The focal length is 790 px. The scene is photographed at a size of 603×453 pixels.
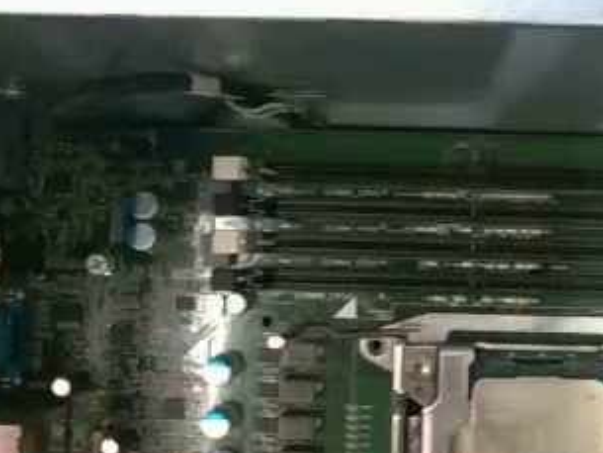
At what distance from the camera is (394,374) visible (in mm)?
224

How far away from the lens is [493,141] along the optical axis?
0.727ft

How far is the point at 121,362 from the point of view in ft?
0.79

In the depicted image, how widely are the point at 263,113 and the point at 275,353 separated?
0.07 meters

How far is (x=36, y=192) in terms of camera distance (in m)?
0.24

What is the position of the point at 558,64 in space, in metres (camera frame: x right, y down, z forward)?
(0.051, -0.032, 0.149)

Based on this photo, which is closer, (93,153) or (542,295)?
(542,295)

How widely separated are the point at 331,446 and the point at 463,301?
0.06m

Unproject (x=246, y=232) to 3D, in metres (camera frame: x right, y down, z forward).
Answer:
(-0.014, 0.002, 0.218)

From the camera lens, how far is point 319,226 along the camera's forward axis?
0.752 ft

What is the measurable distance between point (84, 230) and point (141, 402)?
53 mm

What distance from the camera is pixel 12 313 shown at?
24.1cm

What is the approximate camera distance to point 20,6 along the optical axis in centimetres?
8.7

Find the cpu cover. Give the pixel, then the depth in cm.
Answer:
[406, 420], 22.4 cm

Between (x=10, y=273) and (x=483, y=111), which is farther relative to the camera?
(x=10, y=273)

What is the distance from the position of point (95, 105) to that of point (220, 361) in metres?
0.08

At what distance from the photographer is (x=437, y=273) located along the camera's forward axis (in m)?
0.23

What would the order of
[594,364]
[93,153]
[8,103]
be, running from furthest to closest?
[93,153]
[594,364]
[8,103]
